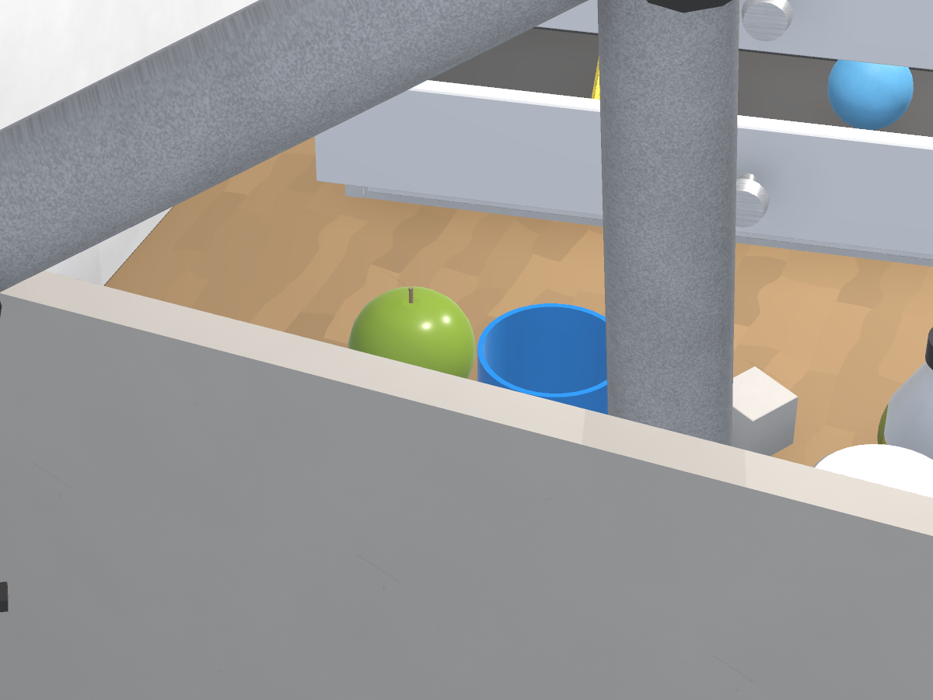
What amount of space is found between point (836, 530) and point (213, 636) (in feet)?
0.989

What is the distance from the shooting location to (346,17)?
0.872 m

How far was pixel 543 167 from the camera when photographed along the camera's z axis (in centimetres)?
137.6

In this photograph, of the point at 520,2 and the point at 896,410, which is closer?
the point at 520,2

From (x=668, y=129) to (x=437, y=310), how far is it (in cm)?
46.0

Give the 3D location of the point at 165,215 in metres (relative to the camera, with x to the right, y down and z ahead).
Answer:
(-0.191, -0.085, 1.559)

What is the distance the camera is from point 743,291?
4.911ft

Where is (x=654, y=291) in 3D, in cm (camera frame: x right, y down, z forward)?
(7.5, -2.3, 97.8)

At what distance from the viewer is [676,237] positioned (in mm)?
959

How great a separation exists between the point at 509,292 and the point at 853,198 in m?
0.243

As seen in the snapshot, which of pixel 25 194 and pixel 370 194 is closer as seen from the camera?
pixel 25 194

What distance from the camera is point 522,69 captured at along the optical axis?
1.508 m

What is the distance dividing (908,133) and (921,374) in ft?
0.909

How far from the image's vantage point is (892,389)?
4.667ft

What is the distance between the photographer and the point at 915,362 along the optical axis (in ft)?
4.730

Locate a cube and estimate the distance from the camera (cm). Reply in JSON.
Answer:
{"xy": [762, 413], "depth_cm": 135.0}

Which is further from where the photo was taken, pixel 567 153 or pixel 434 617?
pixel 567 153

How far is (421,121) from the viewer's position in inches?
54.11
